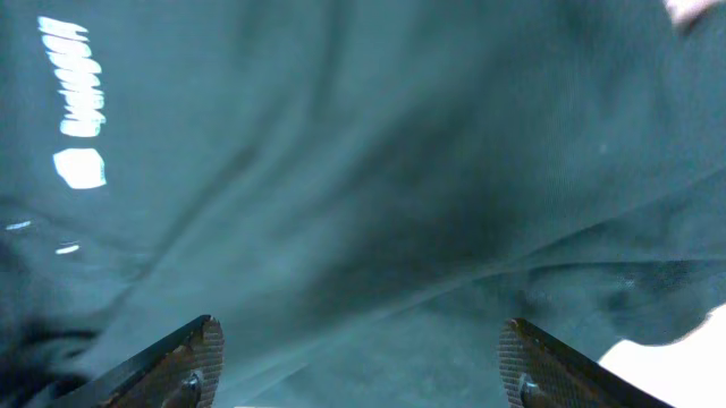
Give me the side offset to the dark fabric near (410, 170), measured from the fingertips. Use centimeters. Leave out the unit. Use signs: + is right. +2.6
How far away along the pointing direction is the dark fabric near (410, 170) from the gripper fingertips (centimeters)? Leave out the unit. 11.4
